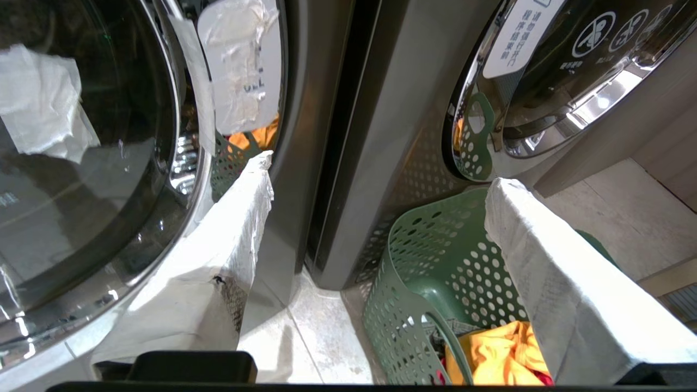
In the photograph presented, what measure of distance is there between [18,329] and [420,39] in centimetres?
37.1

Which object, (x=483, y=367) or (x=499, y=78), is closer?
(x=499, y=78)

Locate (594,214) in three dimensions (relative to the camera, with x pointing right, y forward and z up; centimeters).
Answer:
(72.5, 102.4, -4.8)

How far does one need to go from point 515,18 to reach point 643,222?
107.4 centimetres

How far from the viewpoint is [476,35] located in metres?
0.281

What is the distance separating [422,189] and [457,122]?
0.132 meters

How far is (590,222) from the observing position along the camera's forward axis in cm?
100.3

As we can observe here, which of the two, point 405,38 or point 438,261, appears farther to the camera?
point 438,261

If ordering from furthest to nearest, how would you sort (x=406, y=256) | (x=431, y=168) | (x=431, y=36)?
(x=406, y=256) > (x=431, y=168) > (x=431, y=36)

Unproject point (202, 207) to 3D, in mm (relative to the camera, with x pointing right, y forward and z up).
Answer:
(-109, 265, -6)

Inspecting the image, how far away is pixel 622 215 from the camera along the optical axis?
1.039 meters

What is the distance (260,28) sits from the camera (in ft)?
0.622

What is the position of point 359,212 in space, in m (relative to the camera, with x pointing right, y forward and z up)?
(0.016, 0.467, -0.018)

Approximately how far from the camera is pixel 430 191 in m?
0.491

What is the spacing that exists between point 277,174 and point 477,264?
472 mm

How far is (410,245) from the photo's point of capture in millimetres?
588

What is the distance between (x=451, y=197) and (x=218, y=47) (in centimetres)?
43.0

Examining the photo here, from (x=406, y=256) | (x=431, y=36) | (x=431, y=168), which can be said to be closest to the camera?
(x=431, y=36)

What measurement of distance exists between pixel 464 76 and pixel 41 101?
0.976ft

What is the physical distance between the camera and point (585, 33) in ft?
1.235

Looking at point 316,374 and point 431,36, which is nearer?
point 431,36

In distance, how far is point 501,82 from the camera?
13.27 inches

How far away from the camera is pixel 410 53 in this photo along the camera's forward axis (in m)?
0.288
